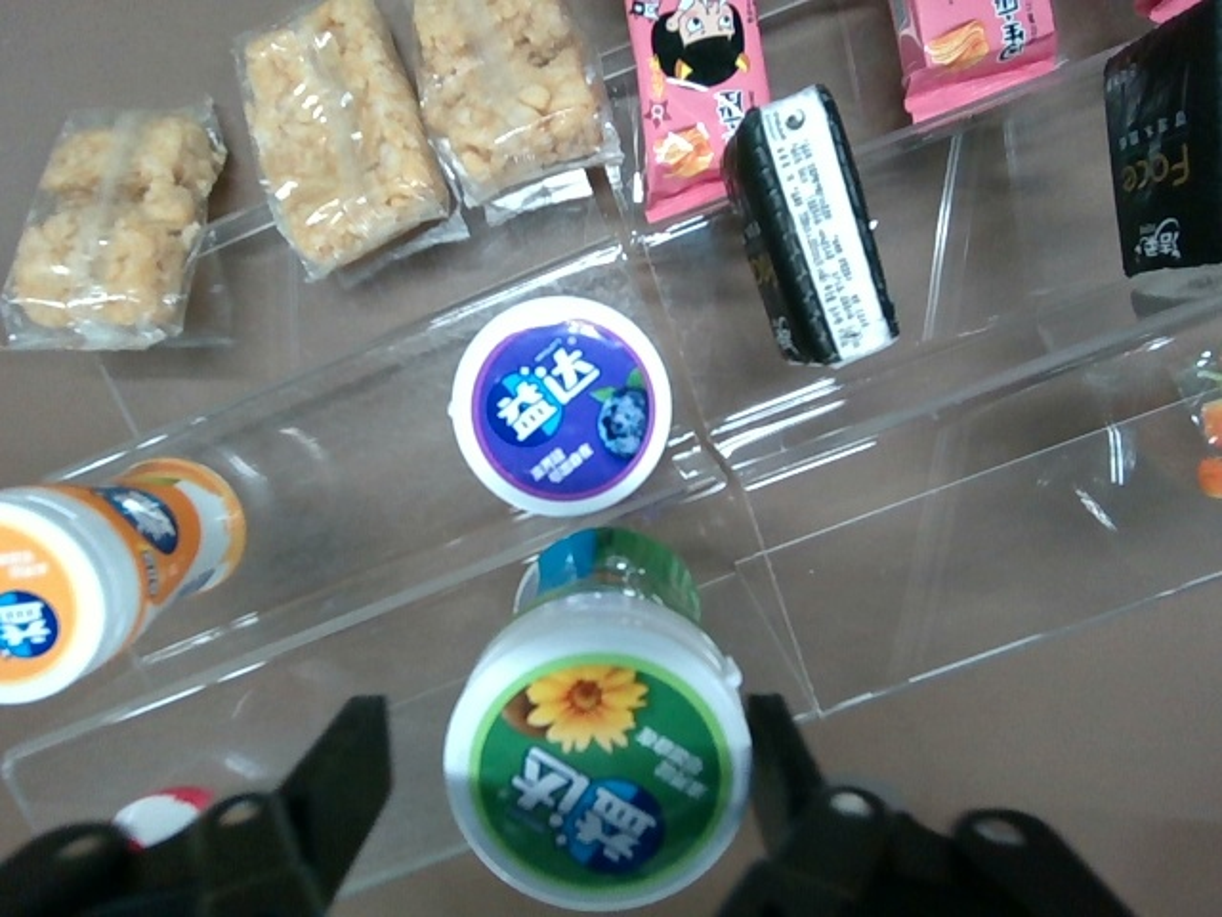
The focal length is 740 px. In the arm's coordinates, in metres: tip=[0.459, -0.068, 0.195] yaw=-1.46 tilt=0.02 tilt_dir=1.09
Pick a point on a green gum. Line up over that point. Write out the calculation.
Green gum: at (596, 763)
Spot straight below the gripper: (573, 712)
Offset right in the image ≈ 0.007 m
Offset up in the image ≈ 0.004 m
Image right, in the arm's axes = (cos(yaw), sin(yaw)) = (cos(-1.46), sin(-1.46)) = (0.111, -0.994)
Image up, in the arm's axes = (-sin(yaw), cos(yaw)) = (0.994, 0.111)
Move = offset right × image right + offset up × image up = 0.007 × (0.111, -0.994) + 0.004 × (0.994, 0.111) = (0.005, -0.007) m
New position = tip + move = (0.459, -0.068) + (0.005, -0.007) = (0.464, -0.075) m
Distance to move = √(0.005² + (-0.007)²) = 0.009 m
Lined up already (within 0.02 m)? 0.009 < 0.02, so yes
